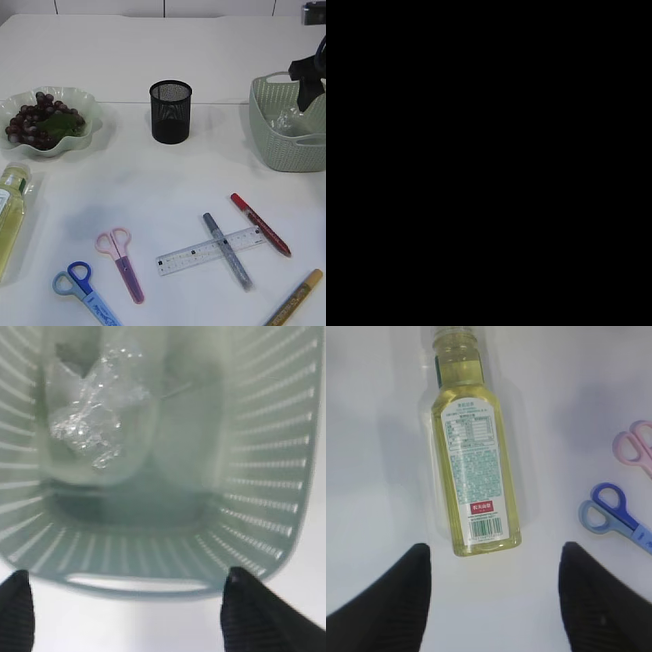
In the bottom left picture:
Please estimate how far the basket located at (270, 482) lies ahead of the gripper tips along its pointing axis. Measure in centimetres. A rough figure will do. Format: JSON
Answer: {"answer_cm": 10}
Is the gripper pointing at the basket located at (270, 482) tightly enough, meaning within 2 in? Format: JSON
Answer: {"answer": false}
